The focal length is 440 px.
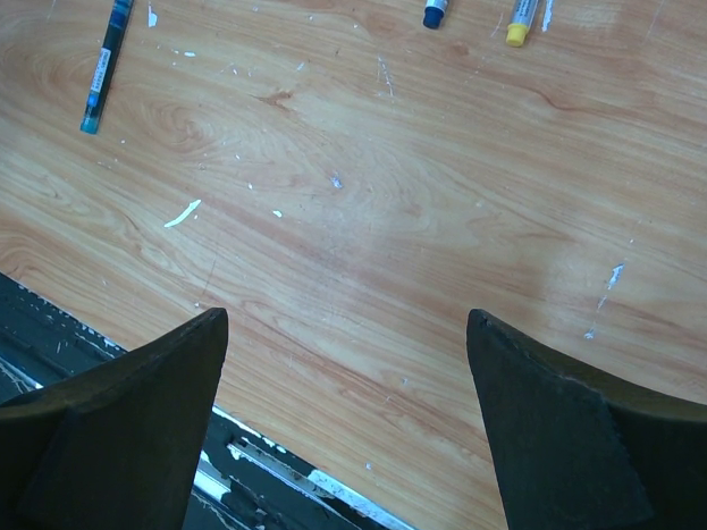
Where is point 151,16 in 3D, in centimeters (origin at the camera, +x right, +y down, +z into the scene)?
(-13.9, -17.1, 29.7)

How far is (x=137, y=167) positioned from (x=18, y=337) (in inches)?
7.08

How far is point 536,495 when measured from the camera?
0.097 m

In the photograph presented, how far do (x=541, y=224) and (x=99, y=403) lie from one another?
0.709 feet

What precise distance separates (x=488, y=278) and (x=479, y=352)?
111 millimetres

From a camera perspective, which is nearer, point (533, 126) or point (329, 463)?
point (533, 126)

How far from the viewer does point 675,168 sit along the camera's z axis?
211mm

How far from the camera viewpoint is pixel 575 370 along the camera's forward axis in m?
0.094

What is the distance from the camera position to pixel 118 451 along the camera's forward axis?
0.263ft

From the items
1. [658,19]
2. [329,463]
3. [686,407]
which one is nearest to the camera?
[686,407]

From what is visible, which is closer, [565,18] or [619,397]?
[619,397]

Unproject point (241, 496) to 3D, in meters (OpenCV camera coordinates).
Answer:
(-0.076, 0.156, 0.295)

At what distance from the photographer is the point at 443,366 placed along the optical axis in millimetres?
250

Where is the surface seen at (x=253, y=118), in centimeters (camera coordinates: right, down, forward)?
(-6.3, -9.3, 27.8)

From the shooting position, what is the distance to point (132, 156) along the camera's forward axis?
308 mm

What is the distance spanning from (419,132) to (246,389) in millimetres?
195

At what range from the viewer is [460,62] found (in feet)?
0.782

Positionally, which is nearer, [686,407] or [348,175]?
[686,407]

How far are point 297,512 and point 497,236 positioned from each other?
213 millimetres

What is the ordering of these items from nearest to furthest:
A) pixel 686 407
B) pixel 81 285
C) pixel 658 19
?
pixel 686 407
pixel 658 19
pixel 81 285

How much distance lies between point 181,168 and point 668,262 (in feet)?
0.952

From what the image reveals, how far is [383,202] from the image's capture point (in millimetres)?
255

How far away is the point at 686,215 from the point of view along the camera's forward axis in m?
0.211
